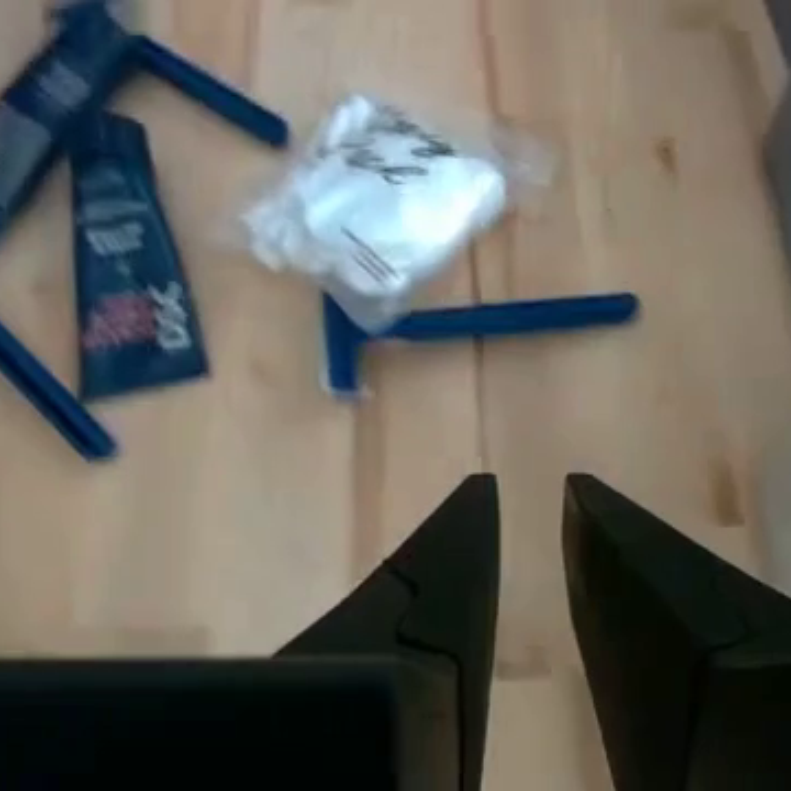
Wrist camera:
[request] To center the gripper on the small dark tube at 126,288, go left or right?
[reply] left
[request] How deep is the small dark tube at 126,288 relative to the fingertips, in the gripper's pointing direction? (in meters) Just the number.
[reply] 0.155
